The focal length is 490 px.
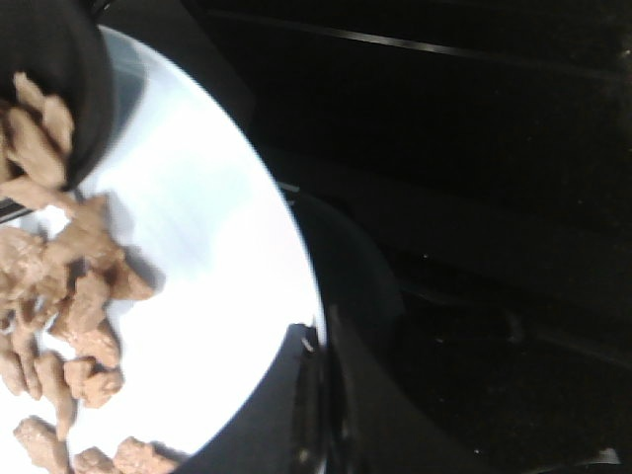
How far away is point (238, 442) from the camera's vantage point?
0.223ft

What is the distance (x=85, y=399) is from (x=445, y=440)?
14.0cm

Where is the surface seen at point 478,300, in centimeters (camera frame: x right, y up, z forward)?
(5.9, -2.7, 17.3)

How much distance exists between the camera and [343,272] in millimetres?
188

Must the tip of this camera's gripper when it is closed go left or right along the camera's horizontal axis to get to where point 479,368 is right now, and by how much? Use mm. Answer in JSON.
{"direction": "right", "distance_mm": 54}

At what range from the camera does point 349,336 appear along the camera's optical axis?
0.102 metres

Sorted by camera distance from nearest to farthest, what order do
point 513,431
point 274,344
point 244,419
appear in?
point 244,419 → point 274,344 → point 513,431

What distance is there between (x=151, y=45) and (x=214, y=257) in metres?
0.139

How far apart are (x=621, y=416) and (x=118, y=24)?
0.876 ft

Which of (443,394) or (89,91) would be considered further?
(443,394)

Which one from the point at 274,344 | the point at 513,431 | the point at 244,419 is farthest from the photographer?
the point at 513,431

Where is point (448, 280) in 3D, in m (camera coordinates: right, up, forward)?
(0.049, -0.020, 0.177)

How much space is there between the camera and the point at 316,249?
0.634ft

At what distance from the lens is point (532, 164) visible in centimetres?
17.7

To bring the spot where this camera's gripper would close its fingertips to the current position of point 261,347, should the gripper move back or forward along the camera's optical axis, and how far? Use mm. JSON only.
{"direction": "forward", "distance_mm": 21}

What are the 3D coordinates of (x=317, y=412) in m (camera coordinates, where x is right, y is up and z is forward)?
(0.001, -0.033, 0.087)

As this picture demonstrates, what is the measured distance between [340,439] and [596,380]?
0.390ft

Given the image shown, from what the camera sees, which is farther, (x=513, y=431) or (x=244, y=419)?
(x=513, y=431)

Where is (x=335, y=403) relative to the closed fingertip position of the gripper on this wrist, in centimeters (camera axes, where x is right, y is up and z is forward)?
(0.1, 0.0, -2.9)

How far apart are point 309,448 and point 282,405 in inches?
0.45

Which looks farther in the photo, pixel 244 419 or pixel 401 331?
pixel 401 331

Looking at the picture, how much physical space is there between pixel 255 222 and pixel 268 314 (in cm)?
2.6

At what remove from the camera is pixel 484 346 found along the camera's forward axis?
16.9cm

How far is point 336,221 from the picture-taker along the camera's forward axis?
192 mm

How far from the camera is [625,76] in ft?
0.568

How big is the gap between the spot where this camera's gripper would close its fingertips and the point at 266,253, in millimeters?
33

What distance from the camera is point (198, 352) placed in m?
0.151
